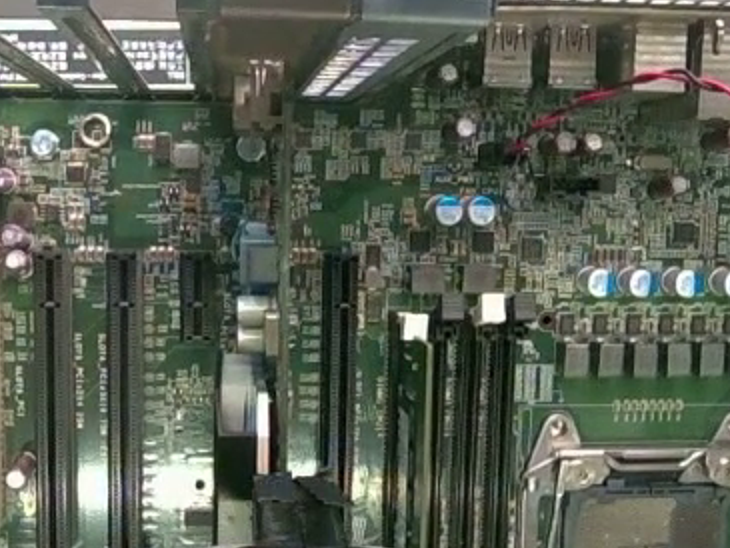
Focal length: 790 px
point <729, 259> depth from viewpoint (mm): 251
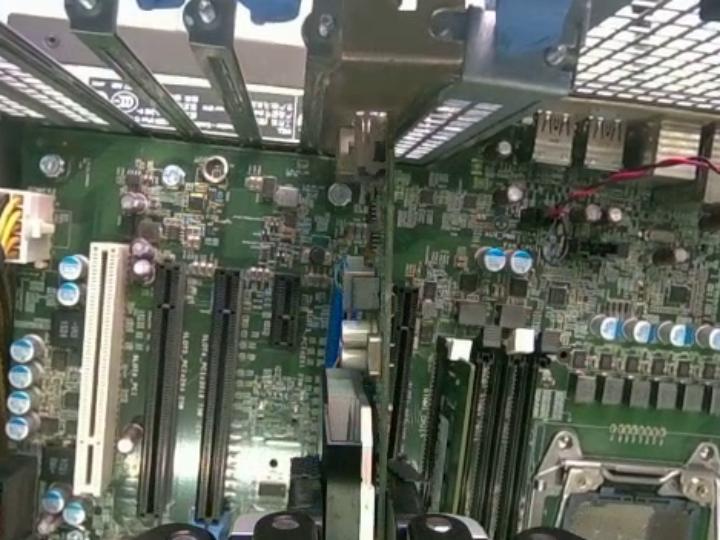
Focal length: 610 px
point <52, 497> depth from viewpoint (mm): 200
